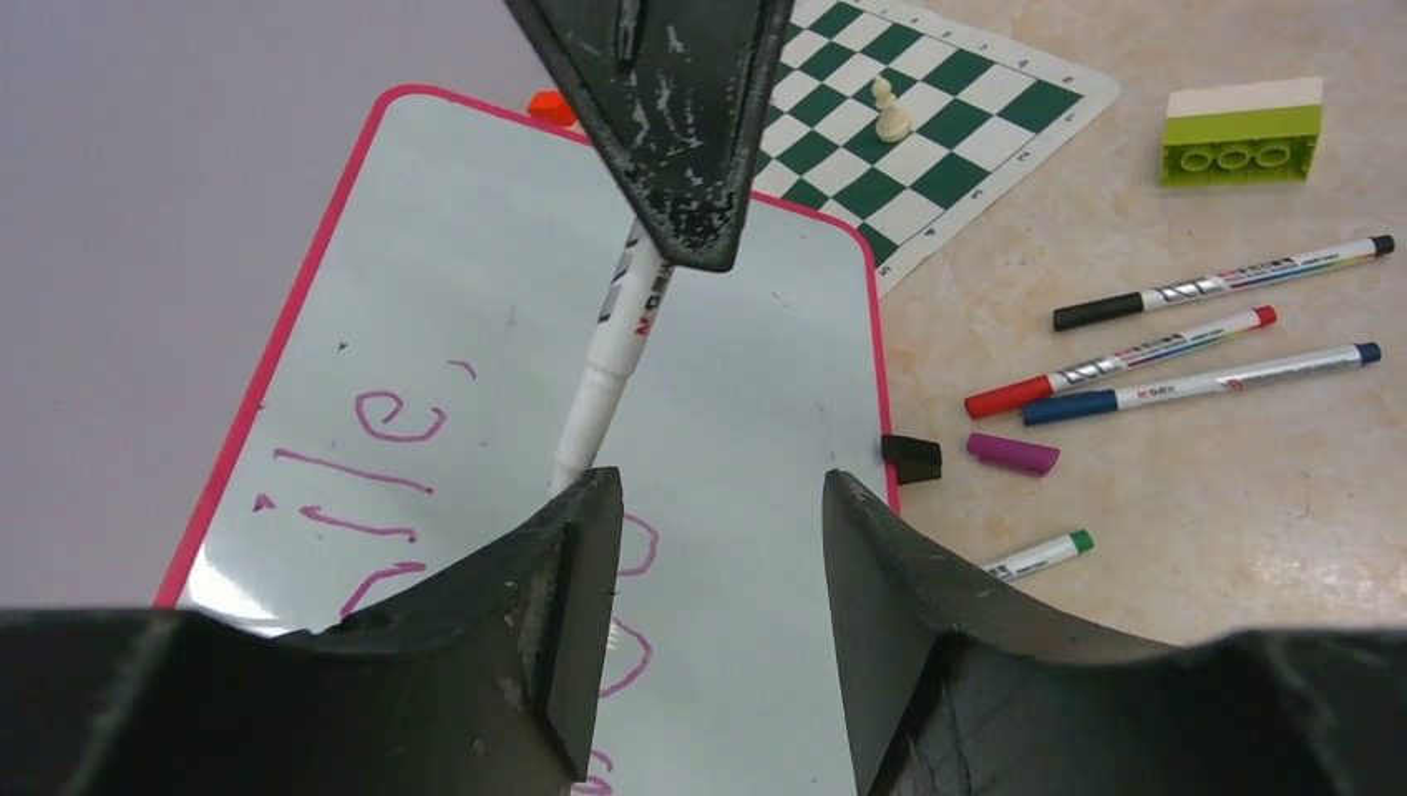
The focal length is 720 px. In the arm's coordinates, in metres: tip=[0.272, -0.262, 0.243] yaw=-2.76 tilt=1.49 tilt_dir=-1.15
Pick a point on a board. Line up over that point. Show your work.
Board: at (999, 100)
Where the gripper would land: (960, 704)
Error right in the picture ≈ 0.099 m
Error up in the picture ≈ 0.368 m
Picture right, in the arm's axes = (cos(yaw), sin(yaw)) = (cos(-2.76), sin(-2.76)) = (-0.928, -0.372)
Picture up, in the arm's axes = (-sin(yaw), cos(yaw)) = (0.372, -0.928)
Move = error right * picture right + error up * picture up = 0.099 * (-0.928, -0.372) + 0.368 * (0.372, -0.928) = (0.045, -0.378) m
Target = tip + move = (0.272, -0.262) + (0.045, -0.378) = (0.317, -0.640) m
Length of the move = sqrt(0.045^2 + (-0.378)^2) = 0.381 m
Lined up before the move (within 0.02 m)? 0.381 >= 0.02, so no
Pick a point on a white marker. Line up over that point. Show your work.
White marker: at (1067, 546)
Where the gripper would land: (960, 704)
Error right in the picture ≈ 0.060 m
Error up in the picture ≈ 0.058 m
Picture right, in the arm's axes = (cos(yaw), sin(yaw)) = (cos(-2.76), sin(-2.76)) = (-0.928, -0.372)
Picture up, in the arm's axes = (-sin(yaw), cos(yaw)) = (0.372, -0.928)
Move = error right * picture right + error up * picture up = 0.060 * (-0.928, -0.372) + 0.058 * (0.372, -0.928) = (-0.034, -0.076) m
Target = tip + move = (0.272, -0.262) + (-0.034, -0.076) = (0.238, -0.338) m
Length of the move = sqrt((-0.034)^2 + (-0.076)^2) = 0.083 m
Lined up before the move (within 0.02 m)? 0.083 >= 0.02, so no
